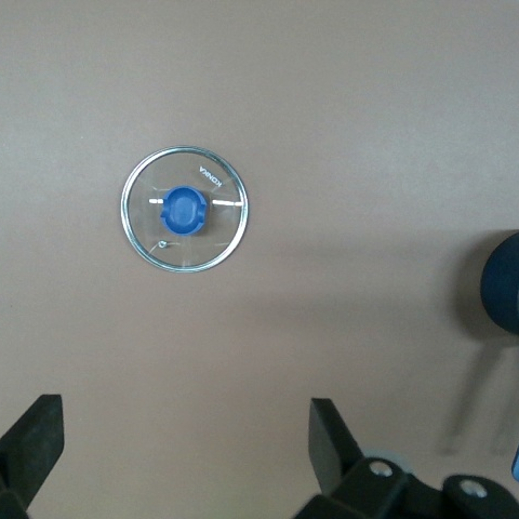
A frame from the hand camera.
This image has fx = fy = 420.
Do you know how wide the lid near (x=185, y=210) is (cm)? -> 17.2 cm, roughly.
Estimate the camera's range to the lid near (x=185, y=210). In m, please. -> Around 0.520 m.
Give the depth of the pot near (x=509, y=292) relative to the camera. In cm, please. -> The depth is 53.5 cm.
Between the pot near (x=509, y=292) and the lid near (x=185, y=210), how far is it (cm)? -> My estimate is 42.9 cm.
